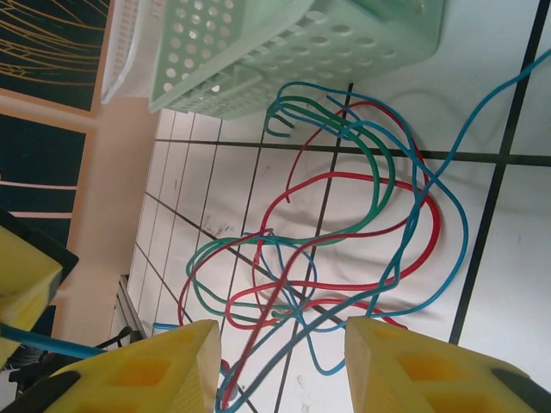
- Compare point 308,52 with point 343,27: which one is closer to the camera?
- point 343,27
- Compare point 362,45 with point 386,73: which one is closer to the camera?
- point 362,45
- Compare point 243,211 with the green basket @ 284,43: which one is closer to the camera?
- the green basket @ 284,43
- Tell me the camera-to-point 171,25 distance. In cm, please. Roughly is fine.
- 32 cm
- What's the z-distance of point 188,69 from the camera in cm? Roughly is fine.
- 33 cm
